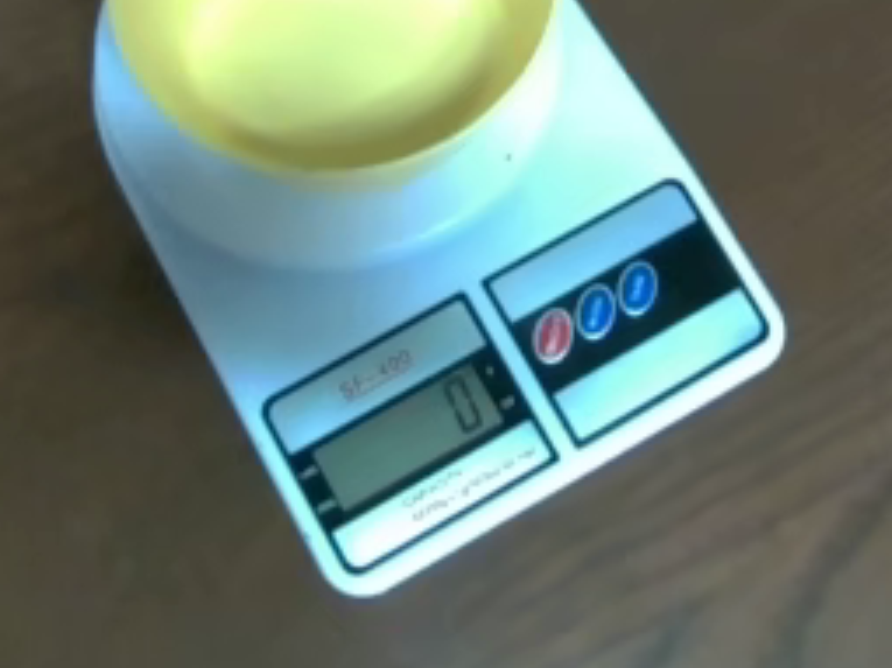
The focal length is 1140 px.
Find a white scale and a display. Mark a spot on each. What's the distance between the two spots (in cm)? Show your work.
White scale: at (459, 344), depth ≈ 32.8 cm
Display: at (439, 417), depth ≈ 32.5 cm
Gap in the image plane ≈ 2.2 cm
Depth gap = 32.8 - 32.5 = 0.3 cm
Straight-line distance = √(gap in the image plane² + depth gap²) = √(2.2² + 0.3²) = 2.2 cm
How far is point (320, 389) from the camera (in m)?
0.32
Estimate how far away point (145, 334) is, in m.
0.35
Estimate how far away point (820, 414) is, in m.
0.34
